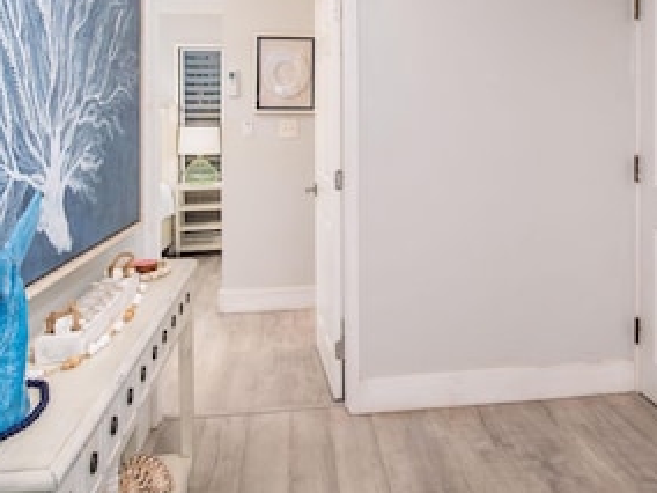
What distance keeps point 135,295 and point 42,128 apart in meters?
0.54

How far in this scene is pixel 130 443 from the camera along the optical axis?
2.63 meters

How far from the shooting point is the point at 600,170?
117 inches

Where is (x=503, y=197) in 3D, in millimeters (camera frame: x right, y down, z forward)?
(820, -232, 2979)

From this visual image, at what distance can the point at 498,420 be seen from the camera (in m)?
2.93

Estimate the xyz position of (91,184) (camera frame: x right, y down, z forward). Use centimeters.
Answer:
(-68, -20, 203)

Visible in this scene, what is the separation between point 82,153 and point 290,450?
1.46 metres

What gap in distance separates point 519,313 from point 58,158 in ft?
6.94

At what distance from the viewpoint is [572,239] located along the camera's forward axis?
3020mm

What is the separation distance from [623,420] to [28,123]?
257cm

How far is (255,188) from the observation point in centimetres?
468

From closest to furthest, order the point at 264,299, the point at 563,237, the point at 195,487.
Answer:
1. the point at 195,487
2. the point at 563,237
3. the point at 264,299

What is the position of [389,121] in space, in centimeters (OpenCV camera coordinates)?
(28, -57, 290)

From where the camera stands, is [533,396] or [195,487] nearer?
[195,487]

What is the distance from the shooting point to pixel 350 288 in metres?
3.01

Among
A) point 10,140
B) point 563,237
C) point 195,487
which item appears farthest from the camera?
point 563,237

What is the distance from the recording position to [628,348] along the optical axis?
3091 millimetres

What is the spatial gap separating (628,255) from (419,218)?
3.38 feet

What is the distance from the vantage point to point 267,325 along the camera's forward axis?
4463 millimetres

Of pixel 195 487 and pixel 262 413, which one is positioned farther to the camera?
pixel 262 413

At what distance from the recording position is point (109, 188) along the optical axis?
2.24m

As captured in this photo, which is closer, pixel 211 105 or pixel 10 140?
pixel 10 140

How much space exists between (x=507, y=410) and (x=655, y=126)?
1.44 m
